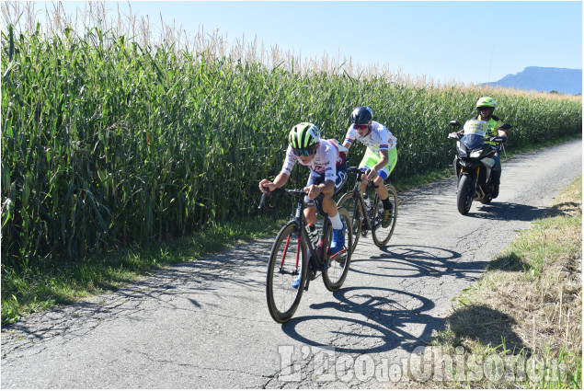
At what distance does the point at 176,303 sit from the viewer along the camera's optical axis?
513 cm

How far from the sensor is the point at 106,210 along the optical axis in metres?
6.32

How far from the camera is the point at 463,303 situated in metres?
5.05

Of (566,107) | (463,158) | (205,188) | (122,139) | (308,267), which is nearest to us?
(308,267)

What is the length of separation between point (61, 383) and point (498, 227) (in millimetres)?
7187

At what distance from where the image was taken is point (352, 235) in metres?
6.08

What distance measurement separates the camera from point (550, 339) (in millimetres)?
4234

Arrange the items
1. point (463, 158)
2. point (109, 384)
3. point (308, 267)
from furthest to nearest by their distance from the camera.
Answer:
point (463, 158) → point (308, 267) → point (109, 384)

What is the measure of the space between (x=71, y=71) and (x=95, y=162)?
4.23 ft

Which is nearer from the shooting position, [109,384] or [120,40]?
[109,384]

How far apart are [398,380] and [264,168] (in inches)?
219

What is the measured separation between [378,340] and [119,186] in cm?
380

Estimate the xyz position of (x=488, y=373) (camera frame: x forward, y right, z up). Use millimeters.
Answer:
(3650, 1384, -1248)

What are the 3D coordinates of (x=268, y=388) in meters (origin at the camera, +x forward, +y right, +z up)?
(3.56, -0.16, -1.32)

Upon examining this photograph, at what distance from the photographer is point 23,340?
4246mm

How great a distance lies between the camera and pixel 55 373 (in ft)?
12.2

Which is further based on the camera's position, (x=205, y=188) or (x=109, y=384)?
(x=205, y=188)

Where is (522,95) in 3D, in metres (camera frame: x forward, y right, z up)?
(32.47, 14.44, 6.27)

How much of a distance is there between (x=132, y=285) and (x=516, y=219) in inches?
269

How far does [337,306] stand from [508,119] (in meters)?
21.2

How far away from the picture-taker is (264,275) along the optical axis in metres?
6.07

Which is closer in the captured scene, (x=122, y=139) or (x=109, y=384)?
(x=109, y=384)

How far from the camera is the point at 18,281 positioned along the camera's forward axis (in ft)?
17.4
